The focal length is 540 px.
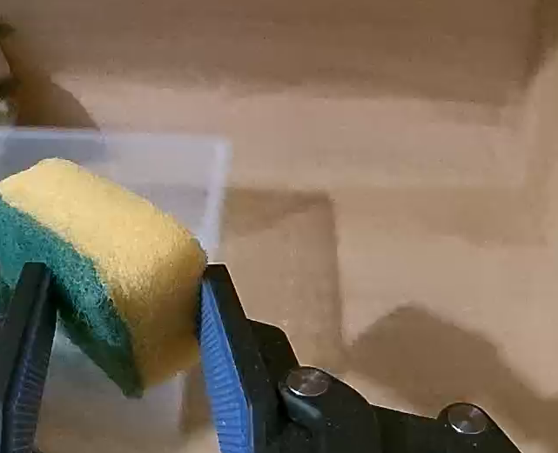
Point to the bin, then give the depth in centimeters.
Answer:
[188, 167], 32.0 centimeters

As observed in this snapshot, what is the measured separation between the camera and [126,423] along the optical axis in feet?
0.777

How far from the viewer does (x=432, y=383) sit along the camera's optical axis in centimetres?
27.7

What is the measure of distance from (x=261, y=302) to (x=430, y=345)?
0.339 feet

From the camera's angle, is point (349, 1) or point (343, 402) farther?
point (349, 1)

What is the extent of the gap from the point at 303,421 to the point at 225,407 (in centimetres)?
1.9

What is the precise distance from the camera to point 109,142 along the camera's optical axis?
1.020 ft

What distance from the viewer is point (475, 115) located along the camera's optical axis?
422 mm

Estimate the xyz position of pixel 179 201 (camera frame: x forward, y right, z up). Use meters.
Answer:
(0.336, -0.063, 0.016)

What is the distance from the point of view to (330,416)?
77 mm

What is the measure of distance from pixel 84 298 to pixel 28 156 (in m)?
0.248

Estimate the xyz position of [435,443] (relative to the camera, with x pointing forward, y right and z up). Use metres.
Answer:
(0.078, 0.026, -0.034)

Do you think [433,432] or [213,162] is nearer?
[433,432]

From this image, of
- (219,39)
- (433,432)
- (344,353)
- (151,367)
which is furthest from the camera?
(219,39)

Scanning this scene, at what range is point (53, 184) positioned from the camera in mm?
129

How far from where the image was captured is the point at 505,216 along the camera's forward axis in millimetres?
392

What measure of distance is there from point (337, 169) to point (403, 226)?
81mm

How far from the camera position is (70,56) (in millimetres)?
392
